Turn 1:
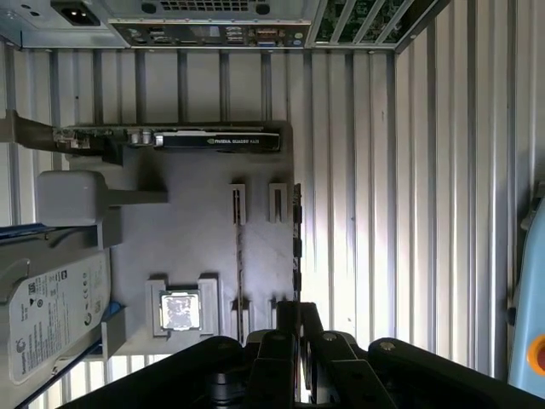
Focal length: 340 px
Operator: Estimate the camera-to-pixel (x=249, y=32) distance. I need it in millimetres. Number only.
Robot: 273
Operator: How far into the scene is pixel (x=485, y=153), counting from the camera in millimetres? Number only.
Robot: 326
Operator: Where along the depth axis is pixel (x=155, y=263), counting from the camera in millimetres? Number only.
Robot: 313
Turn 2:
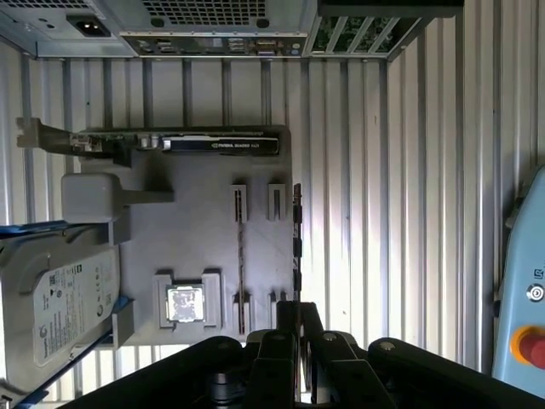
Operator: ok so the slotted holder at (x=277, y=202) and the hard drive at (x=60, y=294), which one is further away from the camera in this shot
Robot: slotted holder
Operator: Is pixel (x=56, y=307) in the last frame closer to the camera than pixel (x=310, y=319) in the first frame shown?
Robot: no
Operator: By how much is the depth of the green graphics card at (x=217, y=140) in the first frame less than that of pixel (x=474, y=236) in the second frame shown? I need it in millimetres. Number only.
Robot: 110
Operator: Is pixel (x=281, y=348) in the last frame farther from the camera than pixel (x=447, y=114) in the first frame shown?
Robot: no
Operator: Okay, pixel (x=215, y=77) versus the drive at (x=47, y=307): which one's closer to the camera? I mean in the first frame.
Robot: drive at (x=47, y=307)
